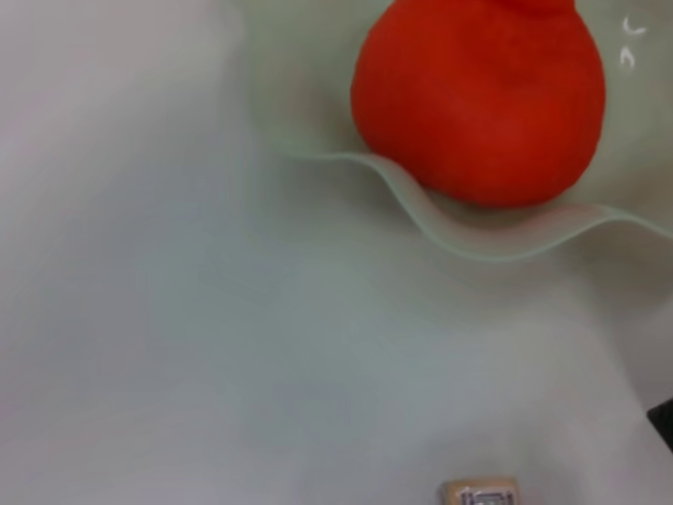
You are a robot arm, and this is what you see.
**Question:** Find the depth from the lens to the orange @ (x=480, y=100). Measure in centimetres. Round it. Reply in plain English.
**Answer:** From the viewpoint of this photo, the orange @ (x=480, y=100) is 19 centimetres away.

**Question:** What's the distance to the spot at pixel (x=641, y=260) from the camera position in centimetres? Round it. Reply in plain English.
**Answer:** The spot at pixel (x=641, y=260) has a depth from the camera of 24 centimetres.

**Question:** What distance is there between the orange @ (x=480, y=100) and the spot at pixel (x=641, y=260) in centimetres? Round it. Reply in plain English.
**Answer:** From the orange @ (x=480, y=100) to the spot at pixel (x=641, y=260) it is 9 centimetres.

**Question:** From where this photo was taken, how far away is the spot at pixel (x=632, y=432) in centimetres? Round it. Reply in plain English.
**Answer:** Measured from the camera, the spot at pixel (x=632, y=432) is 21 centimetres away.

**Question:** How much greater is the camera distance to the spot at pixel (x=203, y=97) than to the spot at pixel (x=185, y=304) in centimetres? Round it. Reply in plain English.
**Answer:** From the camera, the spot at pixel (x=203, y=97) is more distant than the spot at pixel (x=185, y=304) by 4 centimetres.

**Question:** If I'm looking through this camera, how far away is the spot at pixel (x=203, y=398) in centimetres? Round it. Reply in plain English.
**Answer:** Relative to the camera, the spot at pixel (x=203, y=398) sits at a depth of 21 centimetres.

